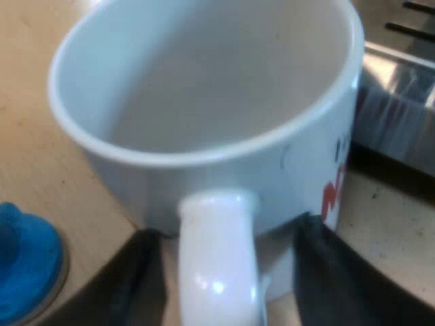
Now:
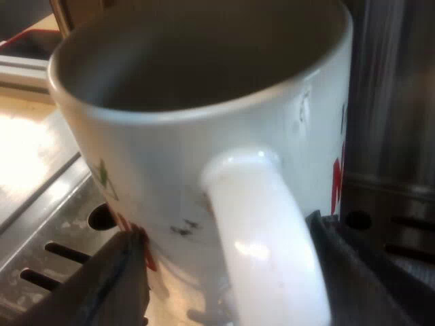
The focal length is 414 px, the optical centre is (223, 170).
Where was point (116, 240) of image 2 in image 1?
on the gripper
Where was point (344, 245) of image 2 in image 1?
on the gripper
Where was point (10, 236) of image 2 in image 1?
out of view
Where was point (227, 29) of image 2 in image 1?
out of view
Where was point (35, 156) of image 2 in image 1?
out of view
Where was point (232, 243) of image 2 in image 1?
moved
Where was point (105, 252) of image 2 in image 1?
on the gripper
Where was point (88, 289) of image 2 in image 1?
on the gripper
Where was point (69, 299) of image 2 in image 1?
on the gripper
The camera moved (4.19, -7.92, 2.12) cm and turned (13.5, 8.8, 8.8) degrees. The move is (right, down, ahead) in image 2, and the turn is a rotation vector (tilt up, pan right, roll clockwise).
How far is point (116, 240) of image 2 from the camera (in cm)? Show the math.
Same point in image 1: it moves with the camera, so can't triangulate
Estimated depth ≈ 10.7 cm
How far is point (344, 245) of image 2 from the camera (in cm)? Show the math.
Same point in image 1: it moves with the camera, so can't triangulate
Estimated depth ≈ 9.6 cm
